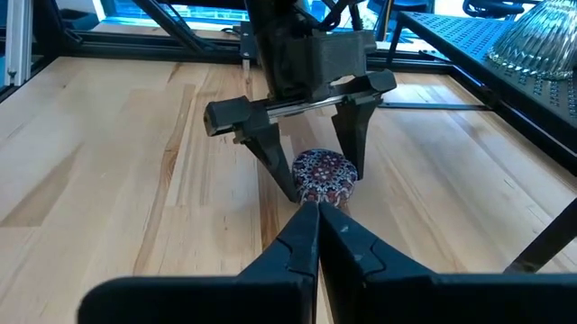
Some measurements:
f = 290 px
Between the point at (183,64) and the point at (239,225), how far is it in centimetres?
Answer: 36.0 cm
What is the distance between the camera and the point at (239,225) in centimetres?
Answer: Looks like 26.3 cm.
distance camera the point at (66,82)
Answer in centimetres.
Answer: Somewhere near 41.6 cm.
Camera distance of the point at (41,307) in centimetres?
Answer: Maybe 19.6 cm.
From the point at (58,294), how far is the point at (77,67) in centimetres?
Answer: I'd say 39.2 cm.
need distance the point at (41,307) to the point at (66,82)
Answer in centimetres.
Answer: The distance is about 34.5 cm.
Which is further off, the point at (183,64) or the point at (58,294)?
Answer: The point at (183,64), I'd say.
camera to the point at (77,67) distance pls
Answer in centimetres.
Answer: Its depth is about 45.5 cm.
